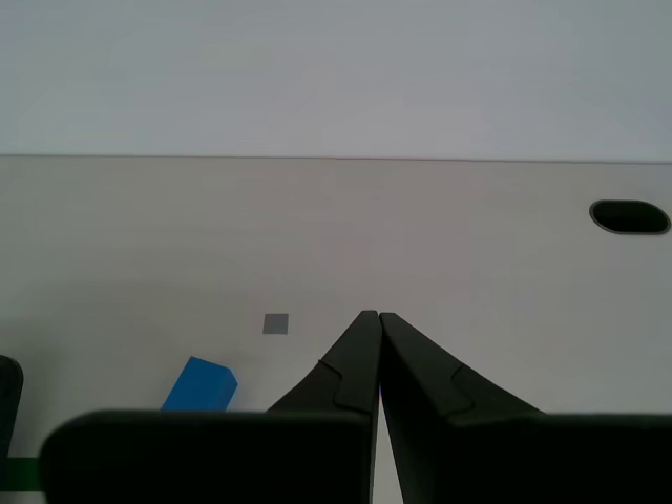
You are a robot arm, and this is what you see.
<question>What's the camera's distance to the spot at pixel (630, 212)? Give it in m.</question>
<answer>~0.527 m</answer>
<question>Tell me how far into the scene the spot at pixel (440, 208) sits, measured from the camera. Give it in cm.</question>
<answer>~53.3 cm</answer>
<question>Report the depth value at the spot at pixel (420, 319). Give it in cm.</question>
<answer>~43.8 cm</answer>
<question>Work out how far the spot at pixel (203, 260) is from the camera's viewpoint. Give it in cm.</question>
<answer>~48.4 cm</answer>
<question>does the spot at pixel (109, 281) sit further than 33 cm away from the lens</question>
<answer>yes</answer>
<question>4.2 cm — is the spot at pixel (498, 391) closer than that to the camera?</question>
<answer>no</answer>
